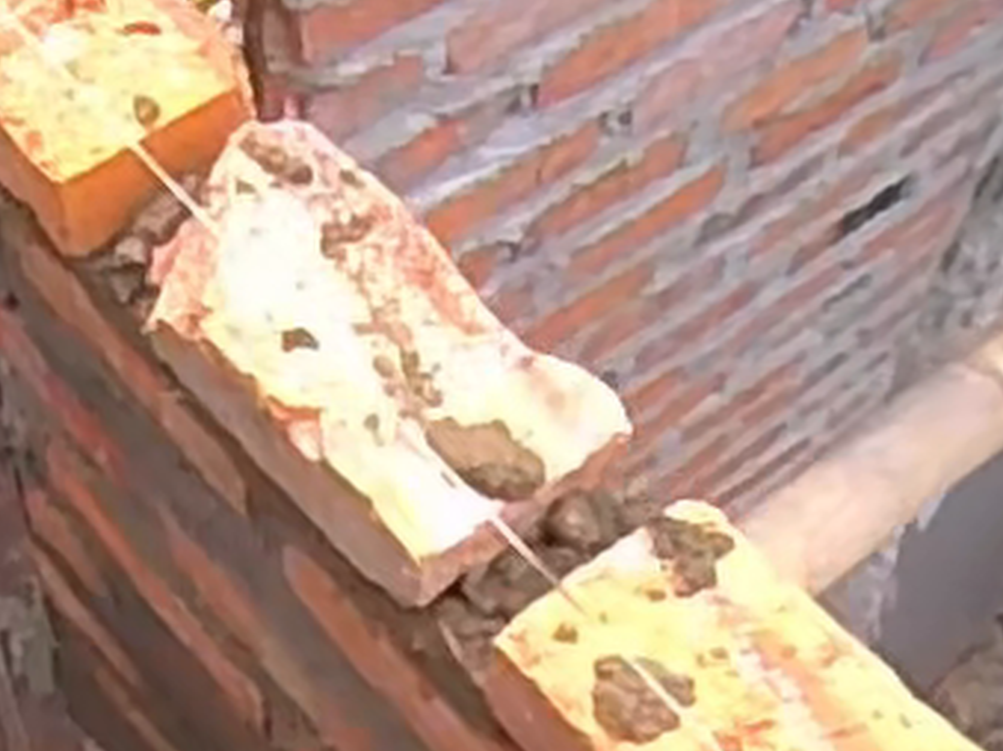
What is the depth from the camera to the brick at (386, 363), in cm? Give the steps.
Opposite edges: (231, 136), (602, 468)
Physical size across the line of sight ≈ 15.1 cm
Size in pixels = √((602 − 231)² + (468 − 136)²) = 498 px
Focal length ≈ 1840 px
Distance from the camera = focal length × physical size / size in pixels = 1840 × 15.1 / 498 = 55.8 cm
